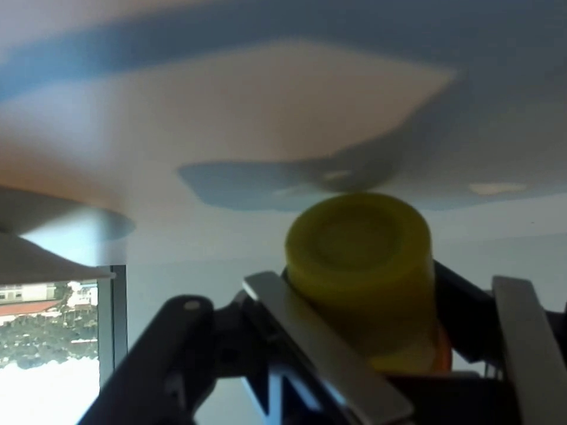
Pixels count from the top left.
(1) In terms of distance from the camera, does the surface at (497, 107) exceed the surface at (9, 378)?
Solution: no
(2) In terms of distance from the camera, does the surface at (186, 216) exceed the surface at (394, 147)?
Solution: yes
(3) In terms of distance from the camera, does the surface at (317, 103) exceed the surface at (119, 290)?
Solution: no
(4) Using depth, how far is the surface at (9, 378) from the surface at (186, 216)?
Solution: My estimate is 196.5 centimeters.
